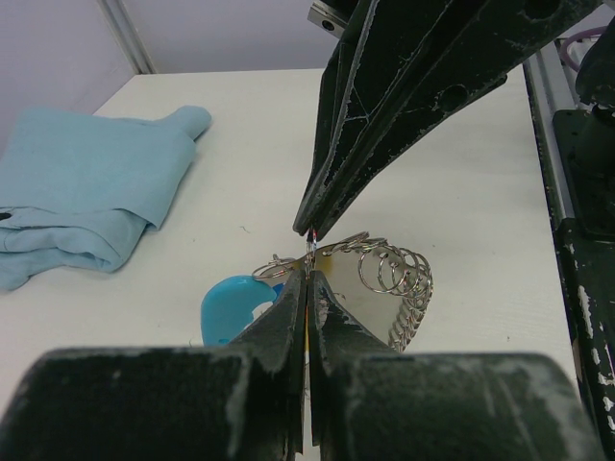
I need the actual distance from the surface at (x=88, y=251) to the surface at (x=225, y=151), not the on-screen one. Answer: approx. 221 mm
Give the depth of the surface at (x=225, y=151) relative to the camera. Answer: approx. 519 mm
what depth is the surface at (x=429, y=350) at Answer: approx. 296 mm
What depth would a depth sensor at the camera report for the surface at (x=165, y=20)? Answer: approx. 704 mm
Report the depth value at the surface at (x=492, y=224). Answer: approx. 367 mm
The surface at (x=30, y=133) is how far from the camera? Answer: approx. 486 mm
